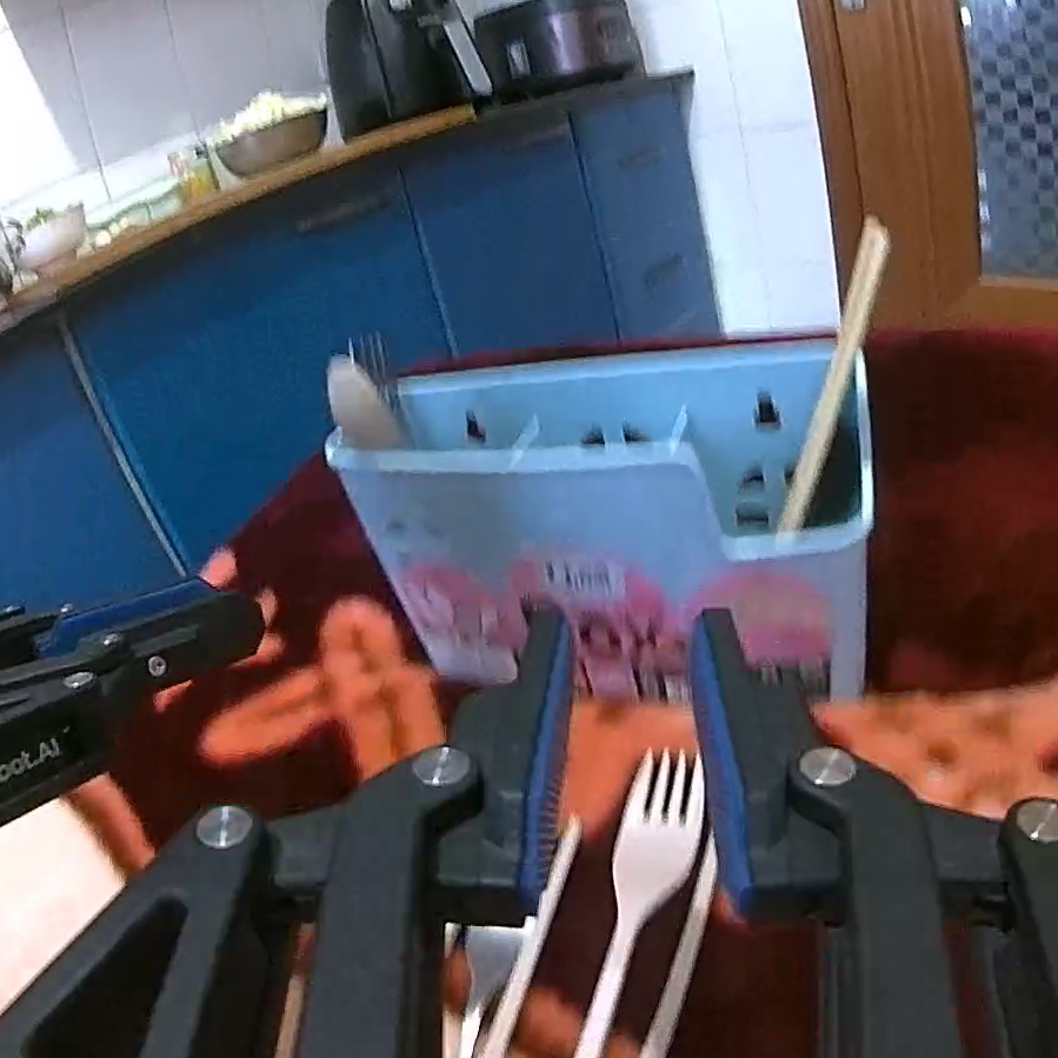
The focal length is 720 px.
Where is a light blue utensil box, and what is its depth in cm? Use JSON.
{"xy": [613, 488], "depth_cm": 21.5}
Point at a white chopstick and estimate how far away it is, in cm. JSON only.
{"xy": [496, 1042], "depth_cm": 14.8}
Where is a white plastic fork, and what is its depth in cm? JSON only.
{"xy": [659, 829], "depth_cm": 21.1}
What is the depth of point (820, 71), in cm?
121.5
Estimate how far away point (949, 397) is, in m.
0.40
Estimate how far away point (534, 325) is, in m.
1.12
